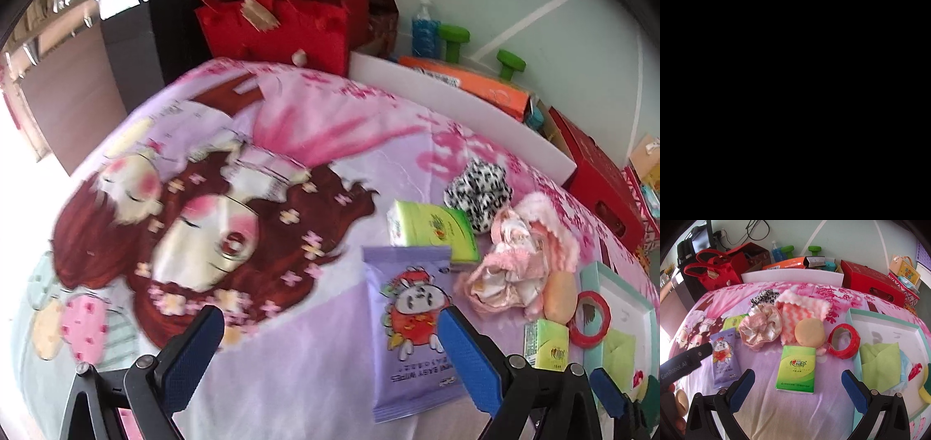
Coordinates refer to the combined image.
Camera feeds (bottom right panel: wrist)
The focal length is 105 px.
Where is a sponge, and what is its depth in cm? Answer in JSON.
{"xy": [810, 332], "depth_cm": 15.2}
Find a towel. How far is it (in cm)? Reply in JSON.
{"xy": [804, 308], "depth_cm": 17.7}
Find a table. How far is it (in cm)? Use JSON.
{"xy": [788, 415], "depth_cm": 10.7}
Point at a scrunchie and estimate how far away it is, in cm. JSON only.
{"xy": [762, 327], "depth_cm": 14.5}
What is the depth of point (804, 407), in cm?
11.3
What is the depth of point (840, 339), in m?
0.17
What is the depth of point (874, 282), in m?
0.28
